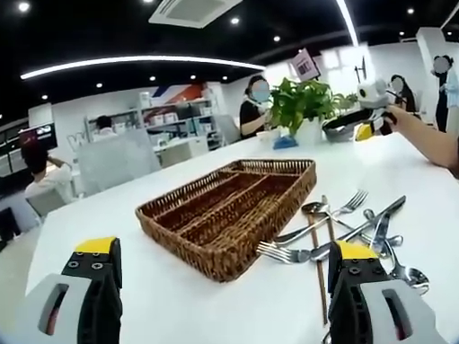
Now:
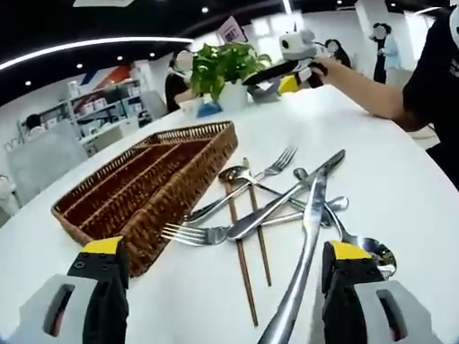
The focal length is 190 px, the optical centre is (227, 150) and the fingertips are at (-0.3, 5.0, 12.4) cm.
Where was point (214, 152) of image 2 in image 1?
[300, 187]
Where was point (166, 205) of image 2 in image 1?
[263, 227]
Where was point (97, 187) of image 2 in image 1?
[186, 200]
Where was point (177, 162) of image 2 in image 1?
[264, 190]
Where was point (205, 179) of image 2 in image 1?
[291, 209]
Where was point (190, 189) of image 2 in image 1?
[281, 217]
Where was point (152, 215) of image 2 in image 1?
[253, 233]
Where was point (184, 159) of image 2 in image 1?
[270, 189]
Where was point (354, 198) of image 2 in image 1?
[407, 237]
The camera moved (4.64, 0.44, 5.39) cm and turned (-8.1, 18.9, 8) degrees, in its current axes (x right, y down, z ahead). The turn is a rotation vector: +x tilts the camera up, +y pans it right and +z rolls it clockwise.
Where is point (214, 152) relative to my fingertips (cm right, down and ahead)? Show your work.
In image 1: (300, 187)
Lens distortion: too large to triangulate
Estimated depth ≈ 30.8 cm
Right of the camera = (x - centre x) * depth / focal length = (214 - 227) * 30.8 / 190 = -2.1 cm
Down from the camera = (y - centre y) * depth / focal length = (152 - 150) * 30.8 / 190 = 0.3 cm
From the fingertips = (right, down, depth) - fingertips = (-2.1, 0.3, 30.8) - (-0.3, 5.0, 12.4) = (-1.8, -4.7, 18.4) cm
Would the fingertips close on that exact spot? no
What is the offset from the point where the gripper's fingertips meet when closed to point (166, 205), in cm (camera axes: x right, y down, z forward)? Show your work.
In image 1: (263, 227)
Lens distortion: too large to triangulate
Estimated depth ≈ 19.6 cm
Right of the camera ≈ -6.7 cm
Down from the camera ≈ 6.0 cm
From the fingertips = (right, down, depth) - fingertips = (-6.7, 6.0, 19.6) - (-0.3, 5.0, 12.4) = (-6.4, 1.0, 7.2) cm
Would the fingertips close on that exact spot? no
